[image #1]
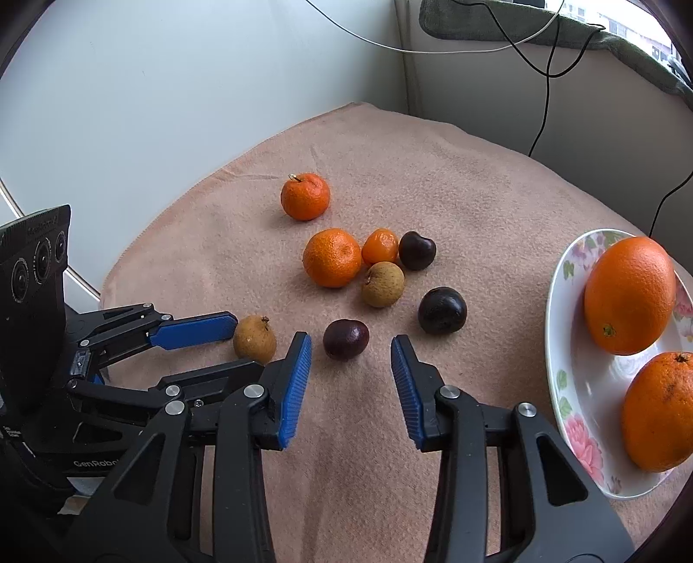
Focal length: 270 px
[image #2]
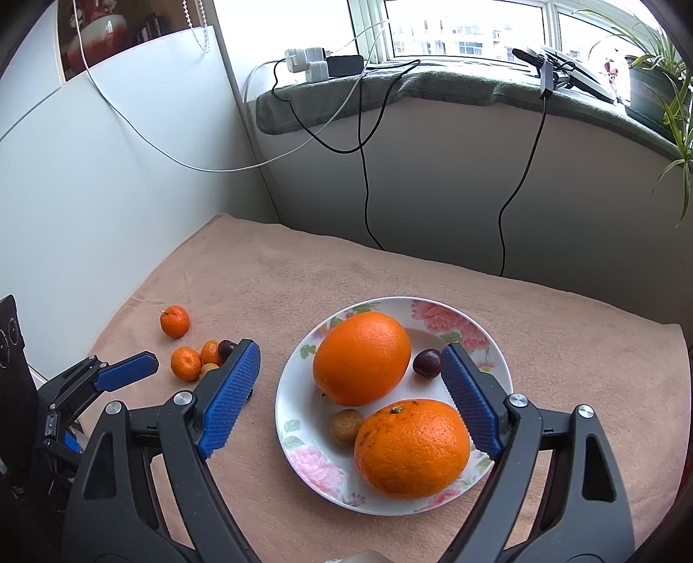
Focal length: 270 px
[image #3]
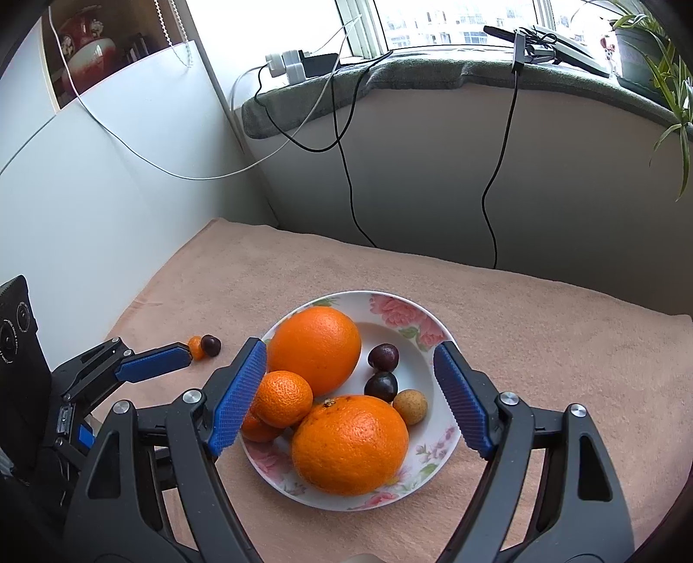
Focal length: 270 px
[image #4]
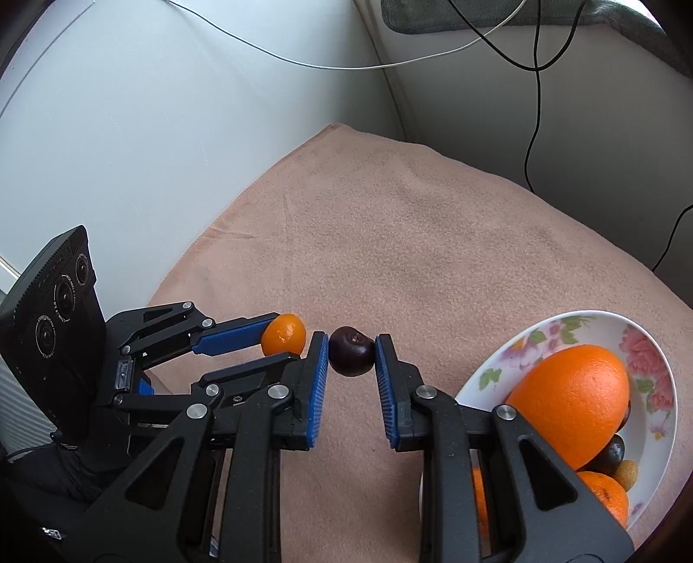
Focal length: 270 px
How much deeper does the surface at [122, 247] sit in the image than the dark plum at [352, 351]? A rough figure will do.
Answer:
133 millimeters
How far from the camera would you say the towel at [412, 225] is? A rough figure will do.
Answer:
222 millimeters
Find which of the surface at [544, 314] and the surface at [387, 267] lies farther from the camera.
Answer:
The surface at [387, 267]
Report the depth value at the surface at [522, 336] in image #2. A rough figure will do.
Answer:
207 millimeters
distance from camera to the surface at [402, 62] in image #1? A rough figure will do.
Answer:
371 millimeters
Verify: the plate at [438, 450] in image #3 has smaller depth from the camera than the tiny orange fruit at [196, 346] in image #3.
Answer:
Yes
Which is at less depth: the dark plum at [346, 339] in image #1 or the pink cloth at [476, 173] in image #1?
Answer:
The dark plum
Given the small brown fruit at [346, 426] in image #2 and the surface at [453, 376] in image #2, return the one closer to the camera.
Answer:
The surface at [453, 376] in image #2
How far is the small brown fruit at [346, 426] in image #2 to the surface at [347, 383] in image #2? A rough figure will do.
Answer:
35 millimeters
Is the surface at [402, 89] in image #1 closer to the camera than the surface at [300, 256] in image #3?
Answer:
No
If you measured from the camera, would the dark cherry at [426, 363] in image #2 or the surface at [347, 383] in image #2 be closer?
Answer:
The surface at [347, 383] in image #2
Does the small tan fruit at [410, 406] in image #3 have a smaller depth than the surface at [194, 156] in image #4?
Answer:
Yes
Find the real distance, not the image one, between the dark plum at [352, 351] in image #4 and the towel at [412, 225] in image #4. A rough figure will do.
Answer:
139 millimeters
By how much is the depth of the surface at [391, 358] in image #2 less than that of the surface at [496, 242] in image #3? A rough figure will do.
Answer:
190 millimeters
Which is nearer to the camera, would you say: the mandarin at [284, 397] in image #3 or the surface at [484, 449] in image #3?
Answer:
The surface at [484, 449] in image #3
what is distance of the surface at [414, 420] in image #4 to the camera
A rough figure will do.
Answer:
69 millimeters
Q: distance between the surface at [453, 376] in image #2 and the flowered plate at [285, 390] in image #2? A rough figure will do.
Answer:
142 millimeters
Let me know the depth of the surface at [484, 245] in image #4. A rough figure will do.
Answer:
185 millimeters
